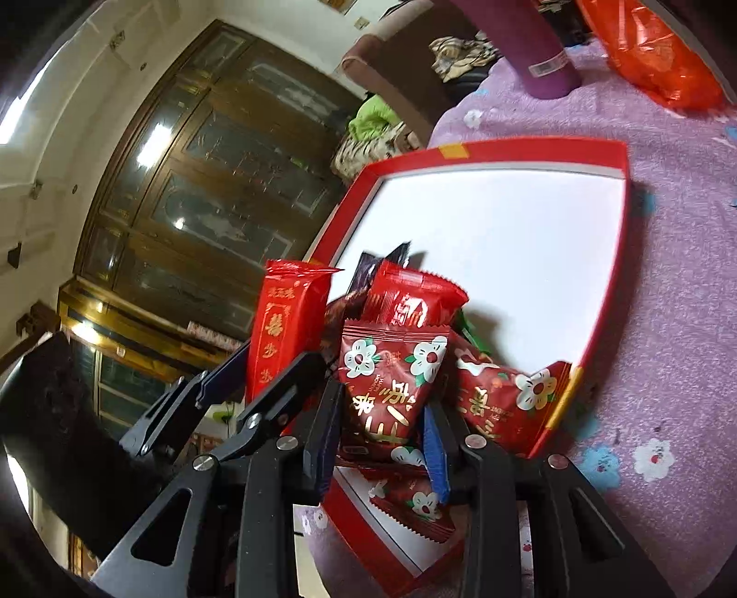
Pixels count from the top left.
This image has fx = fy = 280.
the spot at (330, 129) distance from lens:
254.7 cm
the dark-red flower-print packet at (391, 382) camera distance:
10.3 cm
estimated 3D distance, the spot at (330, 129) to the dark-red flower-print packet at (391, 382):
322.7 cm
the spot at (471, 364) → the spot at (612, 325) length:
6.9 cm
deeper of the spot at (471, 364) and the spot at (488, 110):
the spot at (488, 110)
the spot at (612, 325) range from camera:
9.2 cm
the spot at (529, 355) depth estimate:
11.7 cm
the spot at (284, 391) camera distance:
11.7 cm
